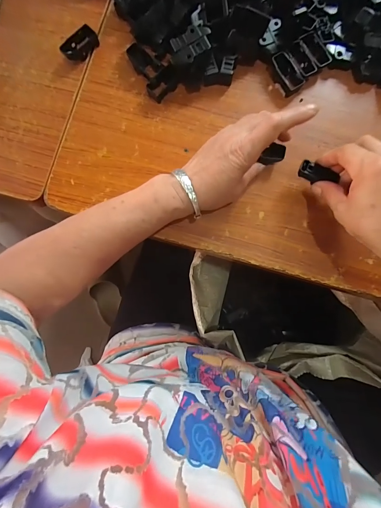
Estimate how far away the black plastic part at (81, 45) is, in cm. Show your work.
Edges: (67, 58), (94, 31)
True size ≈ 5.2 cm
Size in the image = √((94 − 67)² + (58 − 31)²) = 38 px
Focal length ≈ 270 px
Distance from the camera = focal length × true size / size in the image = 270 × 5.2 / 38 = 36.9 cm
